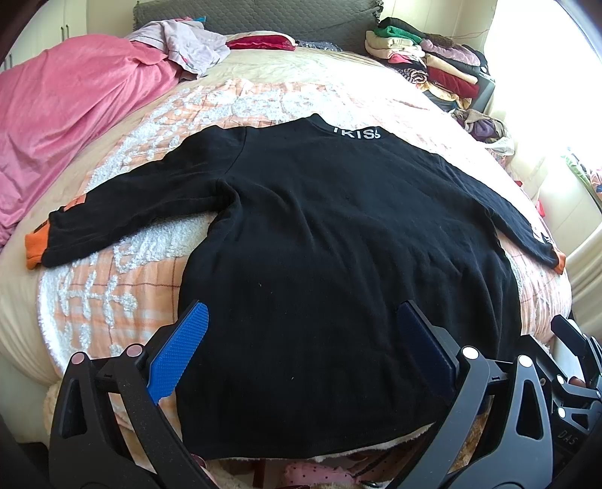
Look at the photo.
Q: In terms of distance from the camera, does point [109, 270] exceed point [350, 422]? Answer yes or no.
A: yes
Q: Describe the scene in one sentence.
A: A black long-sleeved top with orange cuffs is laid out on a bed with pink and patterned covers, with other clothes around it and black gripper parts in the foreground.
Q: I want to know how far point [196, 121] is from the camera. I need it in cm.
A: 38.0
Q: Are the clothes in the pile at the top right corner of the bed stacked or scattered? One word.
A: Stacked
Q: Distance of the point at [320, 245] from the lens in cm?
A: 21.5
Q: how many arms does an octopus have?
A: An octopus has eight arms.
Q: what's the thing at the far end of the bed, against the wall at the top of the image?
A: It's a grey padded headboard.
